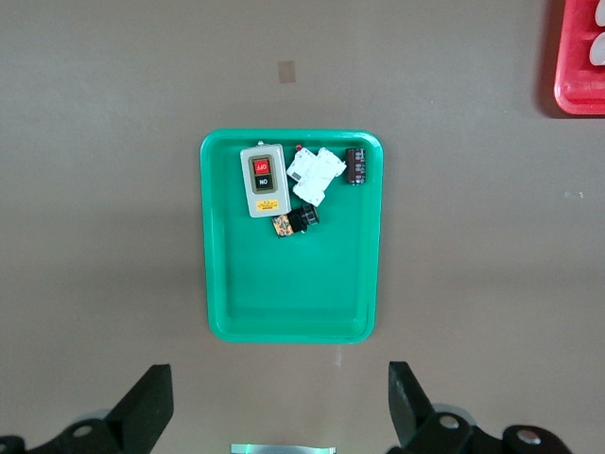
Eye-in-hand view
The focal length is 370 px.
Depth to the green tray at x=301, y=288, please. About 0.597 metres.
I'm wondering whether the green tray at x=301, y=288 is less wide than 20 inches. Yes.
